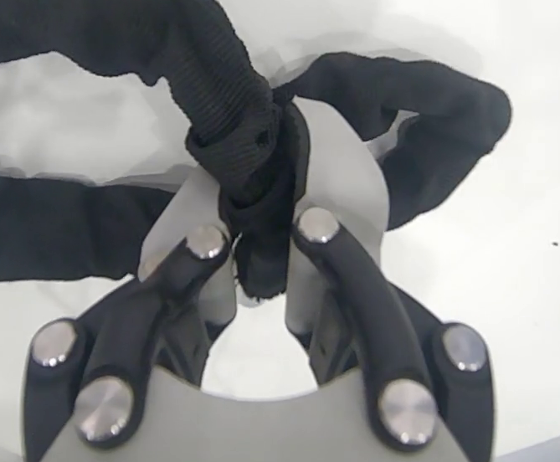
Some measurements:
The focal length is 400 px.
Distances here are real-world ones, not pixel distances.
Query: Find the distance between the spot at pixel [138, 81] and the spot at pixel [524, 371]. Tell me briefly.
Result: It comes to 33.0cm.
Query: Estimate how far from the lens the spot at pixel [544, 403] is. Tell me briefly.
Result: I'd say 36.9cm.
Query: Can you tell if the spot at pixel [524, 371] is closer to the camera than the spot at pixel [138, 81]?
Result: no
